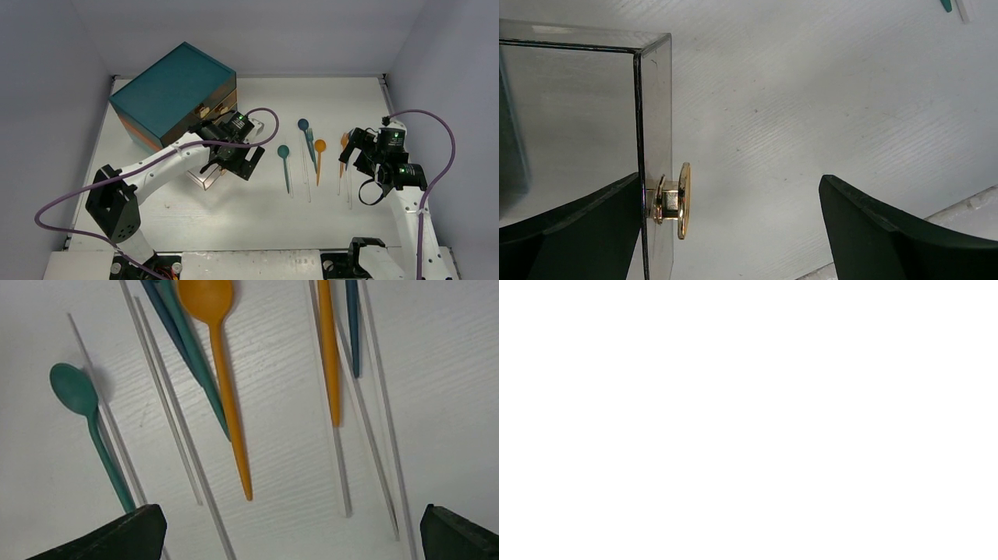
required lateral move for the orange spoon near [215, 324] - Left
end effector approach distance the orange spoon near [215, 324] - 191 millimeters
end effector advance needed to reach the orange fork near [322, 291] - 185 millimeters
